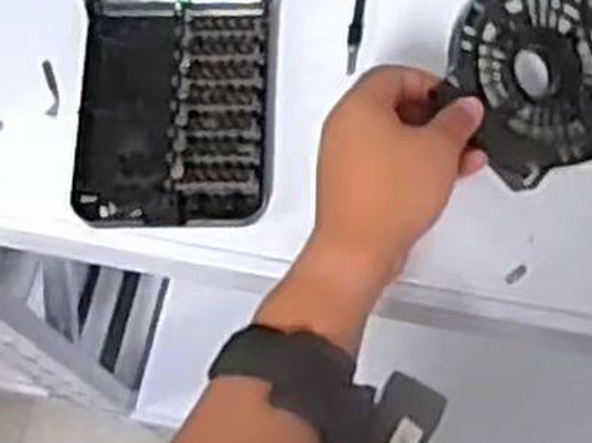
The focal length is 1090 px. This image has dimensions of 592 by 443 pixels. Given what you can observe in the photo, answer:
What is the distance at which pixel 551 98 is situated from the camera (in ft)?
1.97

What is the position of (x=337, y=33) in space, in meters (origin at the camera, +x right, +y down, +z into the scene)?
(0.026, -0.114, 0.660)

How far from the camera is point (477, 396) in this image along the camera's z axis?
126.8 centimetres

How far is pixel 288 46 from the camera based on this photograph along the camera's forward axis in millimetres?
662

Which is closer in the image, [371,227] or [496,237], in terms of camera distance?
[371,227]

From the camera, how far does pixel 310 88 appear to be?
65.0 cm

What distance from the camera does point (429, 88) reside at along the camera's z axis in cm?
57.7

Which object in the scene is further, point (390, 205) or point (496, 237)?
point (496, 237)

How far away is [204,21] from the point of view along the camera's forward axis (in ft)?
2.13

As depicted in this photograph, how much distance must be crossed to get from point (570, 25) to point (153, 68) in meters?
0.26

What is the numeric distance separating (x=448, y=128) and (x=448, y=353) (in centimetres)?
75.3

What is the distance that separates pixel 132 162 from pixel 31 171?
59 millimetres

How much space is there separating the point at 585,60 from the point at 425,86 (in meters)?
0.10

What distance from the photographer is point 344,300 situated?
1.575 ft

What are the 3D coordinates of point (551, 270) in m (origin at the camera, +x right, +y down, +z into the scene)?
(0.144, 0.028, 0.605)

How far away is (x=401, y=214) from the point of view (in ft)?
1.67

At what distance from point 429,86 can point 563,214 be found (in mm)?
111

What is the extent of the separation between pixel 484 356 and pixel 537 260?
67.1 centimetres

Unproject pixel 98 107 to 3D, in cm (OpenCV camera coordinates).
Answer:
(-11.7, -6.8, 66.3)

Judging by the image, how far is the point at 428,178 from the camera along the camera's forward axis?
523mm
